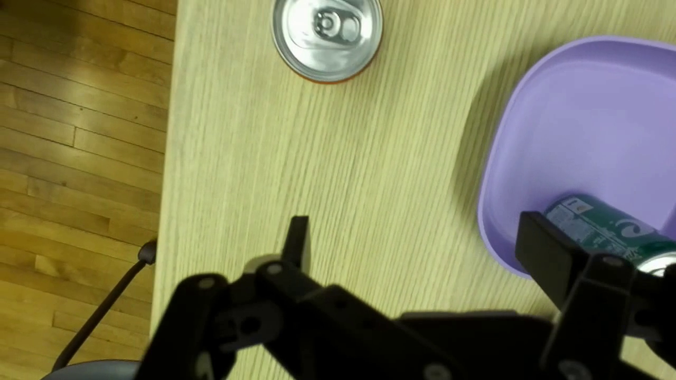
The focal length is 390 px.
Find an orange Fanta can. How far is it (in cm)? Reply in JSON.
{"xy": [327, 39], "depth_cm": 19.0}
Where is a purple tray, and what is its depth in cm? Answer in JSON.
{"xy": [607, 126], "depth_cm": 29.8}
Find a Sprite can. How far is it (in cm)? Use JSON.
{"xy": [607, 224], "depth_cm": 25.2}
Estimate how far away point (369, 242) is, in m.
0.329
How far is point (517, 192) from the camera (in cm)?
31.3
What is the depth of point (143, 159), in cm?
106.3
